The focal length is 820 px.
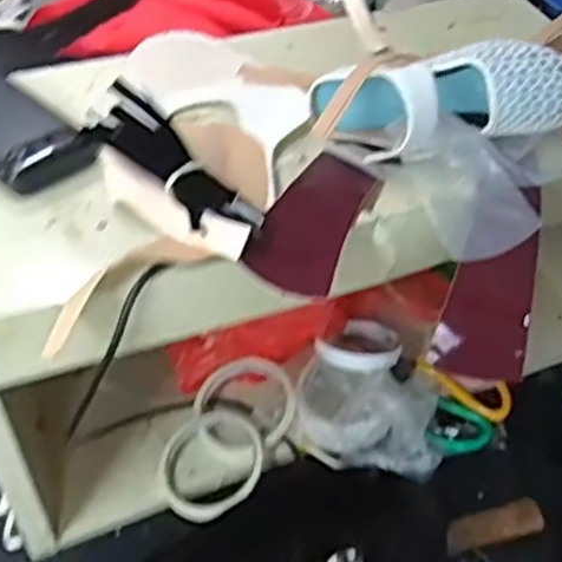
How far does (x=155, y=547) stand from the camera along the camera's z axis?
729 millimetres

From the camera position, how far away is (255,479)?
0.751 metres

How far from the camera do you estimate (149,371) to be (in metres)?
0.832

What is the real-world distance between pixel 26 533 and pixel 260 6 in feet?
2.108

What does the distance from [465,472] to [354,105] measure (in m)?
0.343

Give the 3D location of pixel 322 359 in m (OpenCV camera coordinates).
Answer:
(0.041, 0.072, 0.791)

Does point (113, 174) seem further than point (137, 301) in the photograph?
Yes

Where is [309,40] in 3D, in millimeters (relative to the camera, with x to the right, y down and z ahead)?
(27, -231, 774)

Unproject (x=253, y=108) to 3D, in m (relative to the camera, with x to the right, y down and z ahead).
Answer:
(-0.024, -0.155, 0.731)

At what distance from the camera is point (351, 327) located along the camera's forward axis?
0.861 meters

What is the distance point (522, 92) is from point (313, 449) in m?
0.374

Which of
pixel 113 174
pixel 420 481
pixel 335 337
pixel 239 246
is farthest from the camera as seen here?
pixel 335 337

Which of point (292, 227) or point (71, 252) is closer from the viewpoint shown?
point (71, 252)

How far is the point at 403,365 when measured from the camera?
0.820m

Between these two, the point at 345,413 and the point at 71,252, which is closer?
the point at 71,252

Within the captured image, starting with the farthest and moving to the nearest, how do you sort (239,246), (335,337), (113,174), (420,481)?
1. (335,337)
2. (420,481)
3. (113,174)
4. (239,246)

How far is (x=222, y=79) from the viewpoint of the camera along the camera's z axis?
73.7cm

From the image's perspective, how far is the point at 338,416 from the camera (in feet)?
2.486

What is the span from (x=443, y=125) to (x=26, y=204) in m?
0.321

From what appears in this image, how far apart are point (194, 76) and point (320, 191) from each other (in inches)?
6.65

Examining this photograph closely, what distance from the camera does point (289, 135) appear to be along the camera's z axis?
0.699 m

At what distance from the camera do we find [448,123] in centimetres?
62.9

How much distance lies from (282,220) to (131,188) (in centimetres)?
12.3
